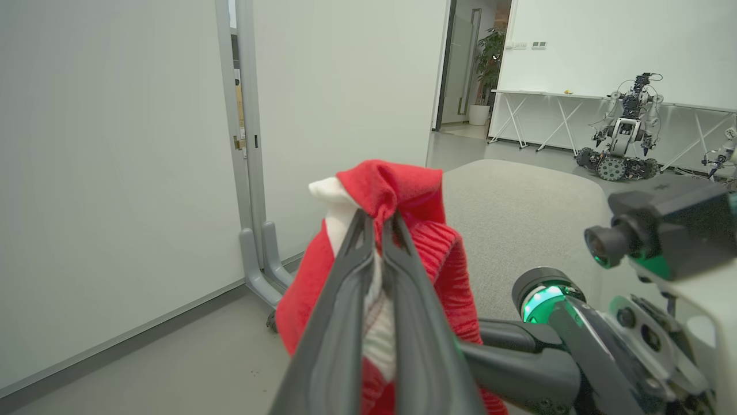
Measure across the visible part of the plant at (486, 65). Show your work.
True size ≈ 118.8 cm
Edge pixels: (480, 104), (493, 28)
Size in the image = √((493 − 480)² + (104 − 28)²) = 77 px
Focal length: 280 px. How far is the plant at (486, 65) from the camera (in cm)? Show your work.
Depth = focal length × true size / size in the image = 280 × 118.8 / 77 = 432.0 cm
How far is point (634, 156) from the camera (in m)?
2.380
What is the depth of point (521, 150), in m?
3.605
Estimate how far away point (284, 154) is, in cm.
83.0
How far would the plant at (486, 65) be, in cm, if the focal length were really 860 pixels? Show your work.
Depth = focal length × true size / size in the image = 860 × 118.8 / 77 = 1326.9 cm
